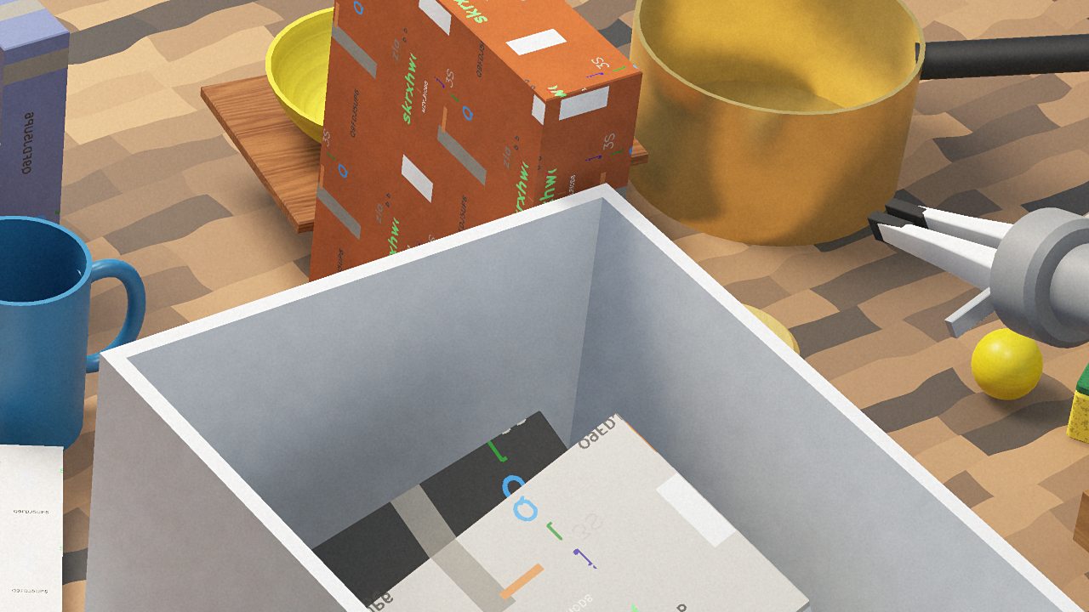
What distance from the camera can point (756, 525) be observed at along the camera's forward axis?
249.5 centimetres

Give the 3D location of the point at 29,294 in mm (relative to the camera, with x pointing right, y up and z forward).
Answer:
(-276, 6, 2680)

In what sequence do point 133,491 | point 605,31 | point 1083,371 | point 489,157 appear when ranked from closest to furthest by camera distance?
point 133,491, point 489,157, point 1083,371, point 605,31

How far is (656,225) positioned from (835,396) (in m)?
0.488

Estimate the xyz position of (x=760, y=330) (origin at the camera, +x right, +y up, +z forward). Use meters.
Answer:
(0.106, -0.012, 2.449)

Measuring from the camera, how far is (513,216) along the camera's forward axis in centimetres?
250.4

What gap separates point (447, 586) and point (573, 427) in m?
0.224

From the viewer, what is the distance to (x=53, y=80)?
268.9 centimetres

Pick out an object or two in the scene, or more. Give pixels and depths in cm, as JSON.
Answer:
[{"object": "ball", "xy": [1006, 365], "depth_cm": 276.1}, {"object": "mug", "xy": [51, 329], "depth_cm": 260.7}]

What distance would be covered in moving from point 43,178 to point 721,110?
1.280 feet

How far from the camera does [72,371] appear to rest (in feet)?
8.658

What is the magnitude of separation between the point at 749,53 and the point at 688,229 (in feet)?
0.517

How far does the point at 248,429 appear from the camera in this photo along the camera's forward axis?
2.463 m

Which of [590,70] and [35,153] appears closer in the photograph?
[590,70]

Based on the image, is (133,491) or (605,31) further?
(605,31)

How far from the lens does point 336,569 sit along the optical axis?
7.980 ft

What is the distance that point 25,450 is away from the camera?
261.9cm

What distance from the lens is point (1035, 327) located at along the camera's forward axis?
97.43 inches
